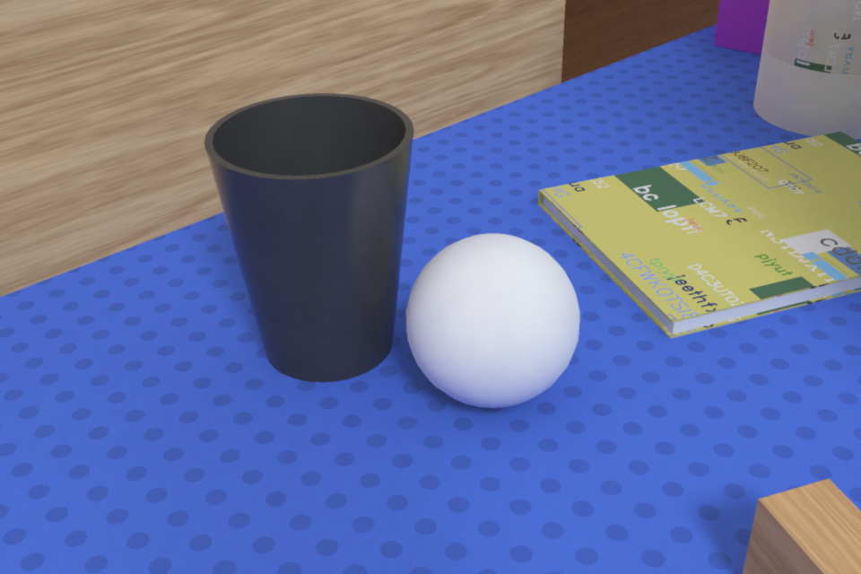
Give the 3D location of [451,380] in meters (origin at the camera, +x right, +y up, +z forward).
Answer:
(0.008, -0.034, 0.369)

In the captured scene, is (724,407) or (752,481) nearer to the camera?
(752,481)

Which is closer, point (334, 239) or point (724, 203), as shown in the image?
point (334, 239)

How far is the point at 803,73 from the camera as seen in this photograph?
589mm

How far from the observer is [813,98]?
59.2 centimetres

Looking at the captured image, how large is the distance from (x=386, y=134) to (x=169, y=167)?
1.498ft

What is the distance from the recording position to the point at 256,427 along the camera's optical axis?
390mm

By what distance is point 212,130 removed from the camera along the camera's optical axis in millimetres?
386

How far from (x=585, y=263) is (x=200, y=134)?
0.444 m

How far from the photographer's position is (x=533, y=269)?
36.5 cm

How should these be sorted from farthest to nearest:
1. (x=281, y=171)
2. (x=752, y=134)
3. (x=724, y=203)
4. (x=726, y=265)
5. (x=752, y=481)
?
(x=752, y=134) → (x=724, y=203) → (x=726, y=265) → (x=281, y=171) → (x=752, y=481)

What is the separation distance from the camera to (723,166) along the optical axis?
55.1cm

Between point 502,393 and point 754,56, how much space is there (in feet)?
1.491

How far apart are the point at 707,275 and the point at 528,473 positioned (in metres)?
0.148

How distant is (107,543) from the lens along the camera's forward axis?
0.341 metres

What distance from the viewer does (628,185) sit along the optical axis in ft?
1.753

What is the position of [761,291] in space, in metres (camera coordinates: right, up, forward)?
(0.146, -0.002, 0.446)
